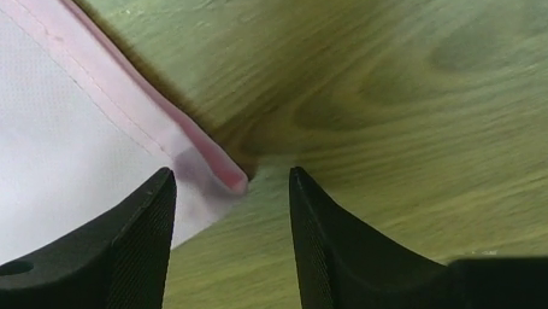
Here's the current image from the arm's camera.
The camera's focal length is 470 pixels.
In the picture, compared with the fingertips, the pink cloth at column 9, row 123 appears higher.
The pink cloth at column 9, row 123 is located 0.081 m from the end effector's fingertips.
